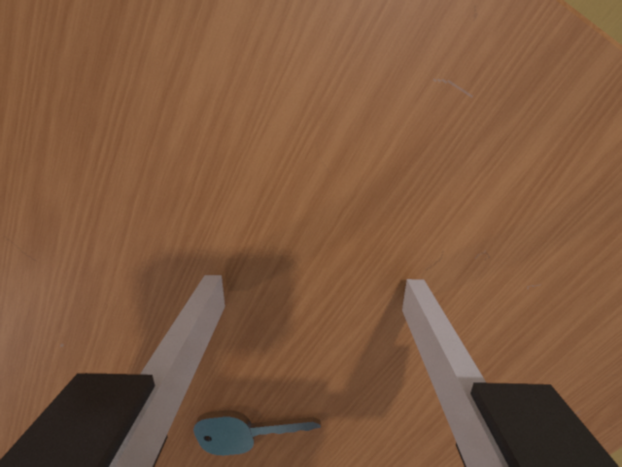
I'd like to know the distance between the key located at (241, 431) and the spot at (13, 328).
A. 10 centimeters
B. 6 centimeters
A
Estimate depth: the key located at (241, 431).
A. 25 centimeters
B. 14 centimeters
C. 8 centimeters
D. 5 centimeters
B
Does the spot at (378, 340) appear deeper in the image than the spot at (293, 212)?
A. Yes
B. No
A
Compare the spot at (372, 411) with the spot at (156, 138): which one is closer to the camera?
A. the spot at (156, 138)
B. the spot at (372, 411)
A
